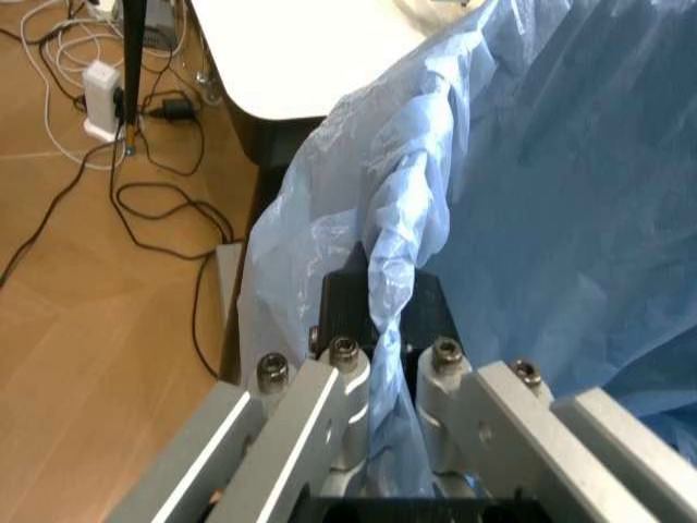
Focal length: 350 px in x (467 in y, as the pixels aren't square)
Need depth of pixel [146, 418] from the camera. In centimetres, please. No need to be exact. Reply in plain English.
82 cm from the camera.

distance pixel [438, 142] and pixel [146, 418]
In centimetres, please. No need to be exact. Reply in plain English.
Close to 90 cm.

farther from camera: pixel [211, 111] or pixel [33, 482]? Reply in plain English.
Pixel [211, 111] is more distant.

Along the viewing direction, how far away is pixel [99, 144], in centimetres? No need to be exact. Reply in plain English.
109 cm or so.

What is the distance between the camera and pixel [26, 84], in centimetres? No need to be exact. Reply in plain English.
Close to 108 cm.

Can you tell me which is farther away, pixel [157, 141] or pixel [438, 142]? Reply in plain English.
Pixel [157, 141] is more distant.

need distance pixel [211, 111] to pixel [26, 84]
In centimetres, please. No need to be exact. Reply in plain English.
It's about 54 cm.

